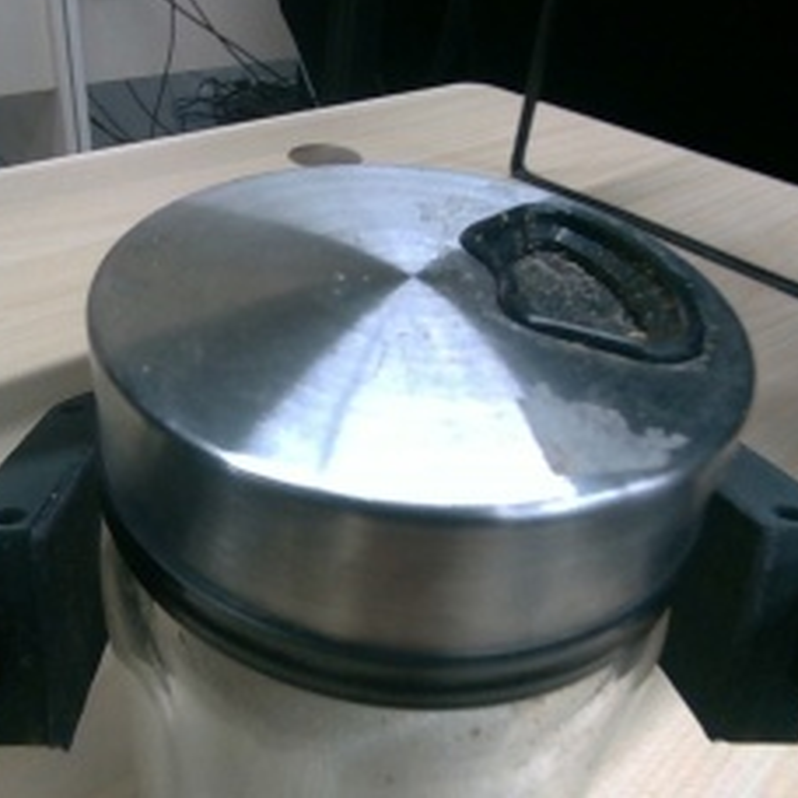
(1) From where this photo was taken, how far away is the brushed metal lid? Answer in a sentence.
Solution: The camera sees the brushed metal lid at a depth of 2.6 inches.
(2) From this photo, how wide is the brushed metal lid? Answer in a sentence.
Solution: Measured across, the brushed metal lid comes to 2.2 inches.
